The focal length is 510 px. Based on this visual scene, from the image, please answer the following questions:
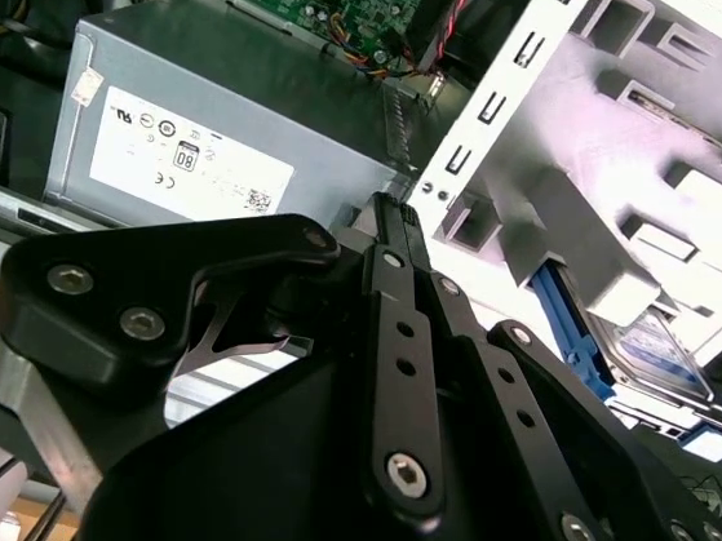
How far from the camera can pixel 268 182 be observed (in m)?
0.21

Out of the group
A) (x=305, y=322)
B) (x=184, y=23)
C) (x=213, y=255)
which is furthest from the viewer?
(x=184, y=23)

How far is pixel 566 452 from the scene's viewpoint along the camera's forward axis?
0.330 ft

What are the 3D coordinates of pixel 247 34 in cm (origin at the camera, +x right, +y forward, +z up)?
(-6.2, 27.1, 12.8)

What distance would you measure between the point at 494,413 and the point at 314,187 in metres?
0.15

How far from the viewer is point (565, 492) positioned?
0.235ft

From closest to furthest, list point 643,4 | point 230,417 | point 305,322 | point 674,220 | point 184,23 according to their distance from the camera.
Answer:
point 230,417 → point 305,322 → point 184,23 → point 643,4 → point 674,220

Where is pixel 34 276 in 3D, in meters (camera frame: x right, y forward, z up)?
(-0.047, 0.071, -0.001)

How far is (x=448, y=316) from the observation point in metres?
0.11

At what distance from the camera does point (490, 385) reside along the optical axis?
8.9 cm

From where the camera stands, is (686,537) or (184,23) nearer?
(686,537)

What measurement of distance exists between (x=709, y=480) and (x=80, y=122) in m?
2.31

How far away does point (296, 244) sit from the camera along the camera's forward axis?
0.367 feet

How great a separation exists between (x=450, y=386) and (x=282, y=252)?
4.3cm

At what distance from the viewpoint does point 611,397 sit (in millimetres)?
270

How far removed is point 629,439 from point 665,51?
0.956 feet

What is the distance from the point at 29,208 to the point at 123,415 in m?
0.18

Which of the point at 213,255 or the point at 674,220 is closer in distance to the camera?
the point at 213,255

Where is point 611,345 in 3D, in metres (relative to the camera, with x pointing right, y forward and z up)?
(0.146, 0.302, -0.044)

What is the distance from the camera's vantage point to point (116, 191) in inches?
8.47

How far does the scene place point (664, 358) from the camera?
0.32 metres

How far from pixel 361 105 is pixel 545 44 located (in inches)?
4.59

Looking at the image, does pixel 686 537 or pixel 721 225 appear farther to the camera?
pixel 721 225
